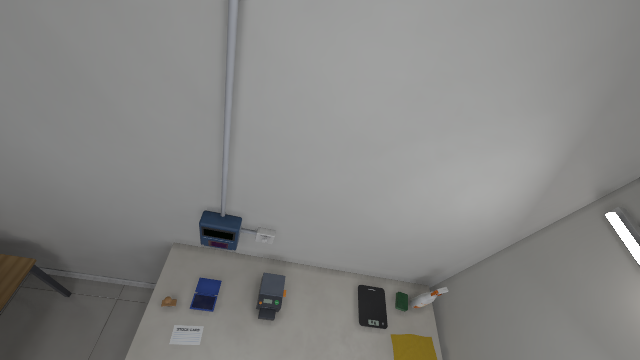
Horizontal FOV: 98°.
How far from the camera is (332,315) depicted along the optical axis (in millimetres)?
1511

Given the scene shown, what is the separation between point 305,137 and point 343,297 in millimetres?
1083

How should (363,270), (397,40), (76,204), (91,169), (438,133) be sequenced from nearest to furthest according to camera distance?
(397,40) < (438,133) < (91,169) < (76,204) < (363,270)

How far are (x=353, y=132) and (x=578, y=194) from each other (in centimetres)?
86.7

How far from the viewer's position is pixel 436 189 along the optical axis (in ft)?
3.395

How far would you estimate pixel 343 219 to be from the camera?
1.233 meters

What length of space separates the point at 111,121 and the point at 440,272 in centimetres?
169.3

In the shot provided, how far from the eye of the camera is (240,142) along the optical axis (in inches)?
35.59

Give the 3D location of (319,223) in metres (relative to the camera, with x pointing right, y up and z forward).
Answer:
(-0.002, -0.196, 1.271)

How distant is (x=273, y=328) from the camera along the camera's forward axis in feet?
4.571

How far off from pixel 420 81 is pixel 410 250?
96.6 centimetres

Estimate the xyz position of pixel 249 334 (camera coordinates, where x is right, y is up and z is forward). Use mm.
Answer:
(-337, -740, 1349)

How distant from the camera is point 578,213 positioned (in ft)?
3.539

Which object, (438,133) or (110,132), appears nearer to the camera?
(438,133)

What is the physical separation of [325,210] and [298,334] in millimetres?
695

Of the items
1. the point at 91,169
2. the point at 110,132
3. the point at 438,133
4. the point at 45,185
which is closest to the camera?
the point at 438,133

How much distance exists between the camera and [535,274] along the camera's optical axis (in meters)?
1.185

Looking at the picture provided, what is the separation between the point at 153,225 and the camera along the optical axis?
54.07 inches

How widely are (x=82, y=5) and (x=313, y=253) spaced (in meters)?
1.288

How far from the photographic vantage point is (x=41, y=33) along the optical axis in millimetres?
663

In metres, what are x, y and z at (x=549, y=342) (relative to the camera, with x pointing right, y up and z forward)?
(0.877, -0.621, 1.076)

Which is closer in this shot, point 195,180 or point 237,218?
point 195,180
